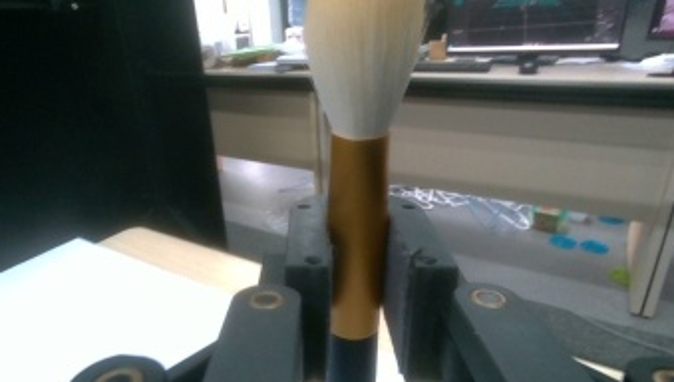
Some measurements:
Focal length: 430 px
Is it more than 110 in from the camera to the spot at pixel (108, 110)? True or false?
false
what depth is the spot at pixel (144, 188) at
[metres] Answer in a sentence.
The distance between the lens and the spot at pixel (144, 188) is 1.597 m.
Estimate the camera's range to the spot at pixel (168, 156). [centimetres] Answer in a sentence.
The z-distance from the camera to the spot at pixel (168, 156) is 154.2 cm.
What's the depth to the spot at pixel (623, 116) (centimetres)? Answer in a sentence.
Seen from the camera, the spot at pixel (623, 116) lies at a depth of 135.2 cm.
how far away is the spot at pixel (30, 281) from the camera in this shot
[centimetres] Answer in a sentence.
The spot at pixel (30, 281) has a depth from the camera of 52.7 cm.
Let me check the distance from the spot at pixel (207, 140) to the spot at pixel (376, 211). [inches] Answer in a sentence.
The real-world distance between the spot at pixel (207, 140) and the spot at pixel (376, 211) is approximately 59.2 in.
